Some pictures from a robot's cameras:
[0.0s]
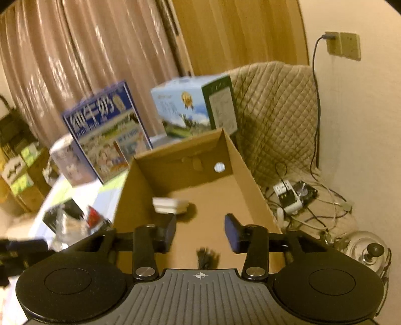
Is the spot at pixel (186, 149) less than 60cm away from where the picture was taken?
yes
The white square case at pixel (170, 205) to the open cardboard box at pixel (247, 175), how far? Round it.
17cm
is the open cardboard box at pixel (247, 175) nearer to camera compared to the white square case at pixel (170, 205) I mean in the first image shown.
yes
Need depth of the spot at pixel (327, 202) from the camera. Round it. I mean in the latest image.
65cm
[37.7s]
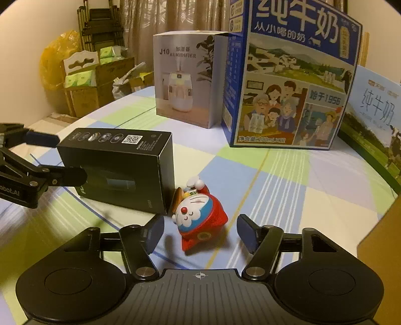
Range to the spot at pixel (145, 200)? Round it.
18cm
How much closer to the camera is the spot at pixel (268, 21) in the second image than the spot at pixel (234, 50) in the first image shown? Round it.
41cm
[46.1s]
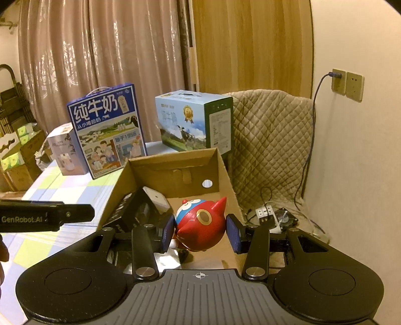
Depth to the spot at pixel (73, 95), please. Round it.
136cm
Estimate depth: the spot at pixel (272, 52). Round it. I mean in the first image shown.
59cm
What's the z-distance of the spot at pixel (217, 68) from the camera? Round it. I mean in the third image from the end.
63cm
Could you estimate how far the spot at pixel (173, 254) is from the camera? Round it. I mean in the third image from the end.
33cm
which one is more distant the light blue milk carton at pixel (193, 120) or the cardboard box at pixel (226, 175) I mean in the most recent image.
the light blue milk carton
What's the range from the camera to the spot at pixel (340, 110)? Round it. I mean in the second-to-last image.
26cm
